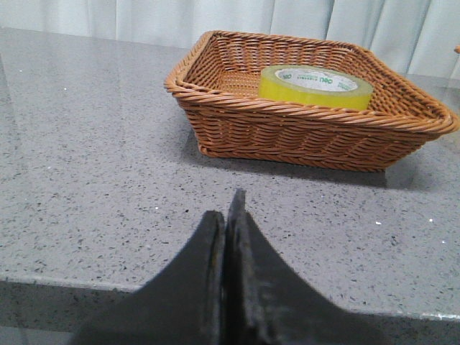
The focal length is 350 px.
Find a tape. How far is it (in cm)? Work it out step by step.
Pixel: (305, 91)
Endpoints: (261, 79), (372, 92)
Apparent size = √((372 - 261)² + (92 - 79)²) = 112 px
True size ≈ 10.4 cm
Distance from the camera = focal length · true size / apparent size = 350 · 10.4 / 112 = 32.5 cm
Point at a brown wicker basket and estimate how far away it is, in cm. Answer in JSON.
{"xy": [213, 83], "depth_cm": 45.4}
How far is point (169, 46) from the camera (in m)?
0.747
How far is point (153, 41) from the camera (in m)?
0.742
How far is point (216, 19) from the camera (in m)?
0.724
